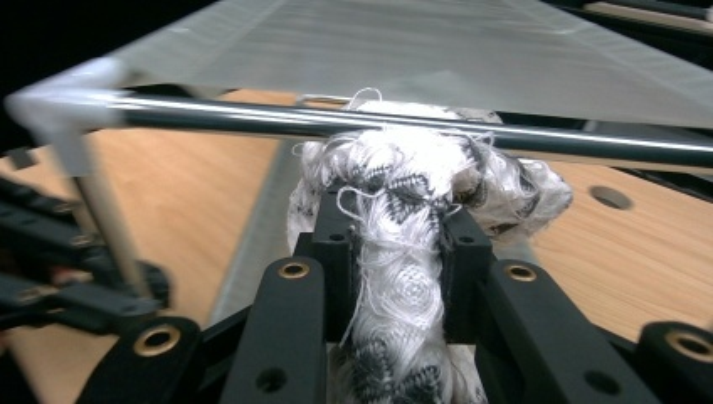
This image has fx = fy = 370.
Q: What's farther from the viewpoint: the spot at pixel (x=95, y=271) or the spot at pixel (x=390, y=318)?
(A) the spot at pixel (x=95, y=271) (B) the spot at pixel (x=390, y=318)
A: A
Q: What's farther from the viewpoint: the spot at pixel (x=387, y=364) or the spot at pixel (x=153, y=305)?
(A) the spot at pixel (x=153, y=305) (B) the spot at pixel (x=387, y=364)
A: A
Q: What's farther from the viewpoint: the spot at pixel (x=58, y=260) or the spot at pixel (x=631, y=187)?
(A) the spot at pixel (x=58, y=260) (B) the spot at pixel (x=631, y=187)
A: B
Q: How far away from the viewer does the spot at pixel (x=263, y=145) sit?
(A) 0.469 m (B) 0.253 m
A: A
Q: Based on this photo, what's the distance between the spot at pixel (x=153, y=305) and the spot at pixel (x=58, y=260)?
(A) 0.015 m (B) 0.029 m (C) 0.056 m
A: C
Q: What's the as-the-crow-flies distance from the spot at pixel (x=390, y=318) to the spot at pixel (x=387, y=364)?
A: 0.009 m
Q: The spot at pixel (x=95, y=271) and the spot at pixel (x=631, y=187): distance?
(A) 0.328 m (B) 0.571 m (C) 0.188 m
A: B
